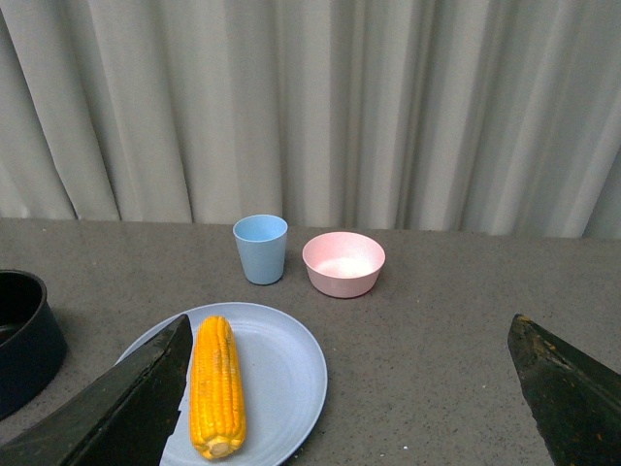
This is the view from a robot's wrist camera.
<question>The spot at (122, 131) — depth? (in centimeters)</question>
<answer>62.8 cm</answer>
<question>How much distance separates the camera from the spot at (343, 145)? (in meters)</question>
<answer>0.669 m</answer>
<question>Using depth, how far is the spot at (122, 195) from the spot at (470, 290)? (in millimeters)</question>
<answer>625 mm</answer>
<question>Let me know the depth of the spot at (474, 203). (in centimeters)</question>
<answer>71.7 cm</answer>
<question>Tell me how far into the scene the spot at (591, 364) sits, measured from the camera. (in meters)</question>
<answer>0.078 m</answer>
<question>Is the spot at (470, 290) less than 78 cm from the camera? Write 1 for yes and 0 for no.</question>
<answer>1</answer>
